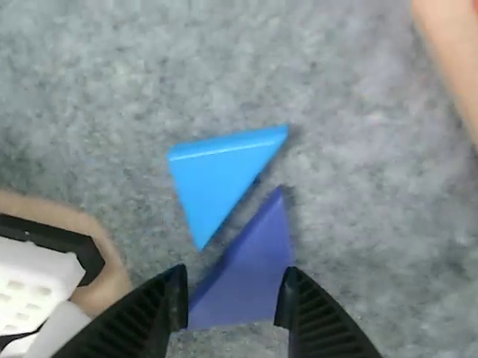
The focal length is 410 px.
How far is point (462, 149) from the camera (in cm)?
11.1
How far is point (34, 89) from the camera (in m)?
0.120
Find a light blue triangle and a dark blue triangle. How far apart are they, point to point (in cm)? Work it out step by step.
Light blue triangle: at (219, 175), depth: about 11.9 cm
Dark blue triangle: at (250, 261), depth: about 13.8 cm
Offset across the image: about 3.0 cm
Depth offset = 13.8 - 11.9 = 1.9 cm
Total distance = sqrt(offset across the image^2 + depth offset^2) = sqrt(3.0^2 + 1.9^2) = 3.6 cm
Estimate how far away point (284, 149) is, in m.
0.119
